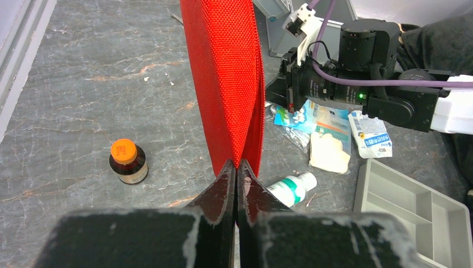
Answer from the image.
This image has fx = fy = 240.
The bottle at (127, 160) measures 4.3cm across.
